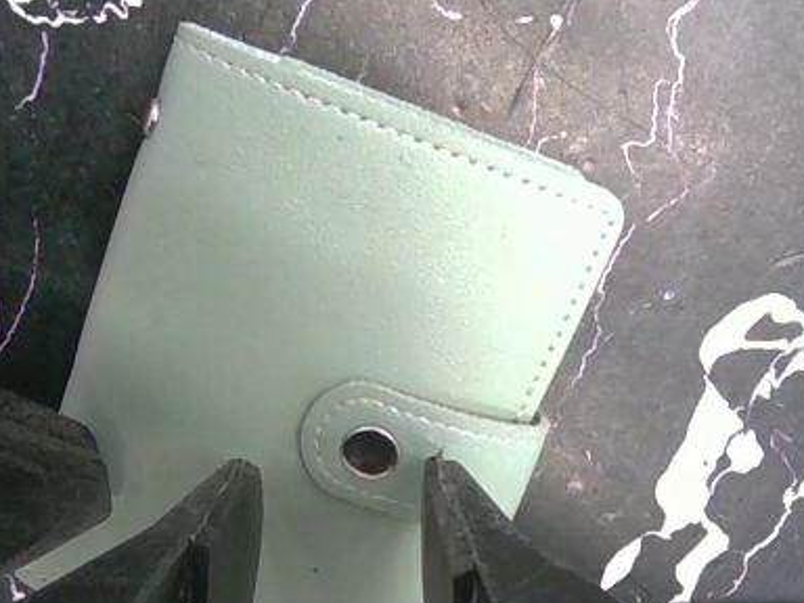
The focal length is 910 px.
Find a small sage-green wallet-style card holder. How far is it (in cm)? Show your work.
Pixel: (352, 264)
Edge pixels: (92, 299), (539, 453)
Apparent size = √((539 − 92)² + (453 − 299)²) = 473 px
True size ≈ 8.0 cm
Distance from the camera = focal length × true size ÷ apparent size = 910 × 8.0 ÷ 473 = 15.4 cm
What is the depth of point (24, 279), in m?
0.16
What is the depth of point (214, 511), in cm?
11.8
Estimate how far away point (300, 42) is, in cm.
15.3
